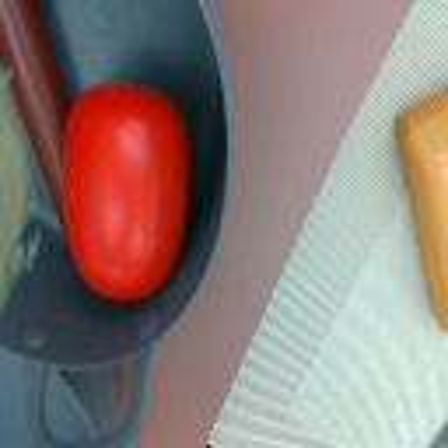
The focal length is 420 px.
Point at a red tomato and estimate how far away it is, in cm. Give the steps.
Position in the image: (127, 169)
Opposite edges: (64, 192), (187, 192)
Size in pixels = 187 − 64 = 123 px
Real size ≈ 4.5 cm
Depth = focal length × real size / size in pixels = 420 × 4.5 / 123 = 15.4 cm
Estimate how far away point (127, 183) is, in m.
0.152
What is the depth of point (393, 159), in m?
0.242
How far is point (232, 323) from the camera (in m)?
0.196
